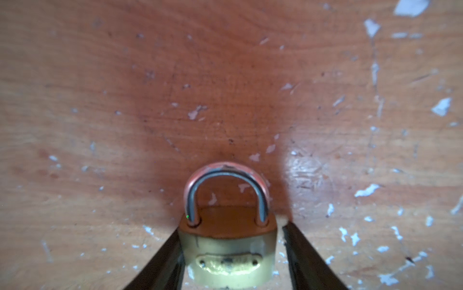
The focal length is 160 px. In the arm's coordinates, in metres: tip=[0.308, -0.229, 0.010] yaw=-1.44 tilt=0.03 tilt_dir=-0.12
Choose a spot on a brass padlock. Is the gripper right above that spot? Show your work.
Brass padlock: pixel (228, 253)
Spot straight below the gripper: (233, 233)
Error right in the picture ~ -0.003 m
Error up in the picture ~ 0.011 m, ignoring height (the point only appears below the landing spot because of the viewpoint)
Picture right, in the arm's axes = (cos(yaw), sin(yaw)) = (cos(-1.44), sin(-1.44)) = (0.130, -0.991)
Picture up, in the arm's axes = (-sin(yaw), cos(yaw)) = (0.991, 0.130)
Move = error right * picture right + error up * picture up = -0.003 * (0.130, -0.991) + 0.011 * (0.991, 0.130) = (0.011, 0.004) m
Goal = tip + move = (0.308, -0.229) + (0.011, 0.004) = (0.319, -0.225) m
Distance to move = sqrt(0.011**2 + 0.004**2) = 0.012 m
Lined up (within 0.02 m)? 0.012 < 0.02, so yes
